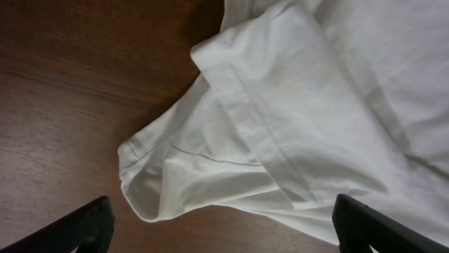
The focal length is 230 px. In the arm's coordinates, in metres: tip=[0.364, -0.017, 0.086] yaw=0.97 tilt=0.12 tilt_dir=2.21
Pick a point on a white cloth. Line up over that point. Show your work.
White cloth: pixel (307, 121)
Where the gripper would land: (220, 132)
Offset right in the image ~ 0.067 m
Offset up in the image ~ 0.010 m
Image right, in the arm's axes = (cos(yaw), sin(yaw)) = (cos(0.97), sin(0.97)) = (0.565, 0.825)
Image up, in the arm's axes = (-sin(yaw), cos(yaw)) = (-0.825, 0.565)
Move = offset right * image right + offset up * image up = 0.067 * (0.565, 0.825) + 0.010 * (-0.825, 0.565) = (0.030, 0.061) m
New position = tip + move = (0.364, -0.017) + (0.030, 0.061) = (0.394, 0.044) m
Distance to move = sqrt(0.030**2 + 0.061**2) = 0.068 m
Already lined up (within 0.02 m)? 0.068 >= 0.02, so no
